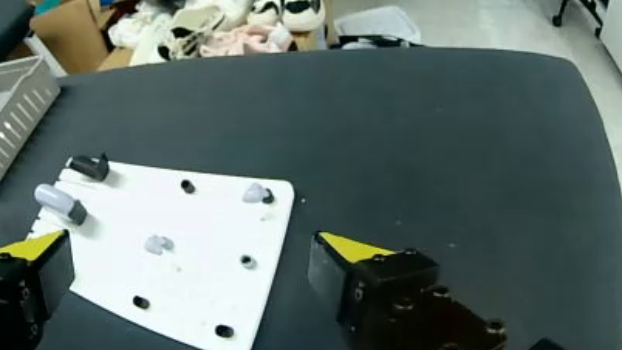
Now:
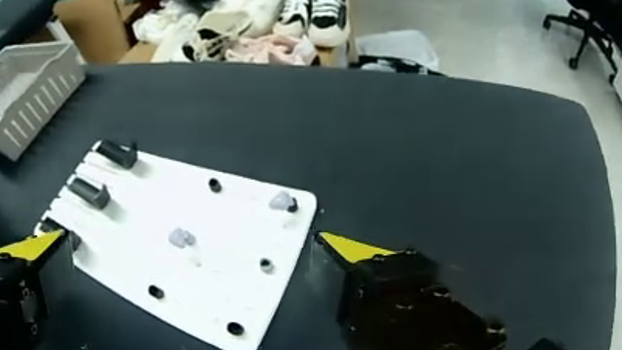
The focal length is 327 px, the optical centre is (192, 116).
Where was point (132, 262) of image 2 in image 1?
[113, 275]
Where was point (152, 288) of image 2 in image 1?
[136, 299]
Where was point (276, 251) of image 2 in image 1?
[256, 247]
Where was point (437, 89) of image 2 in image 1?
[418, 62]
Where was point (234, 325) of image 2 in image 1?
[222, 328]
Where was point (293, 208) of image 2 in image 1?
[268, 199]
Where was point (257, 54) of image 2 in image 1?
[232, 47]
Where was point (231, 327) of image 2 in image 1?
[219, 330]
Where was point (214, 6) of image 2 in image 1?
[186, 4]
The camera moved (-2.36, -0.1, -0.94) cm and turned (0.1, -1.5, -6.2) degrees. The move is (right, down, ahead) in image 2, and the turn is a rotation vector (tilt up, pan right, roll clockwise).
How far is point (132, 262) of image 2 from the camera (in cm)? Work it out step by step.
In image 1: (113, 275)
Lens distortion: too large to triangulate
Depth by eye ≈ 29.5 cm
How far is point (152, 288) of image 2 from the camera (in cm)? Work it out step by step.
In image 1: (136, 299)
Lens distortion: too large to triangulate
Depth by eye ≈ 26.3 cm
